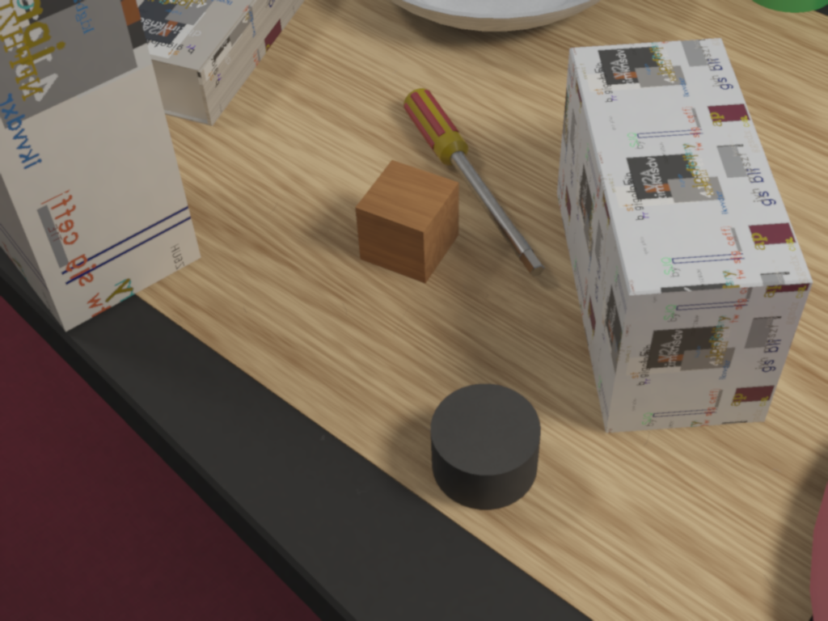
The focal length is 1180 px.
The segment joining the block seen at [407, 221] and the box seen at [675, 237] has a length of 0.120 m.
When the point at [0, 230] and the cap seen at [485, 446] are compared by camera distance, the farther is the point at [0, 230].
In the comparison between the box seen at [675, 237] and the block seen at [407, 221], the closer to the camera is the box.
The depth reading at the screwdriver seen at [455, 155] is 0.529 m.
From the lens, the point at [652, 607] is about 0.399 m away.
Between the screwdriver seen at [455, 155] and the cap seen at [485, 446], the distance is 0.164 m.
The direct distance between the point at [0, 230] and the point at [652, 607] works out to 0.301 m.
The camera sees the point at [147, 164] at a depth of 0.456 m.
